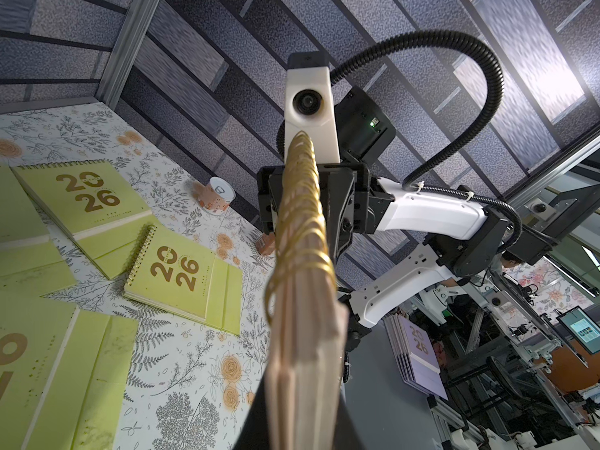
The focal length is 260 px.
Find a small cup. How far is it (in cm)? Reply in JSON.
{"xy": [217, 195], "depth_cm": 63.9}
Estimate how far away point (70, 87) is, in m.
0.601
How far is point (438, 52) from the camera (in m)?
0.611
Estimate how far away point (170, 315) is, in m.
0.425
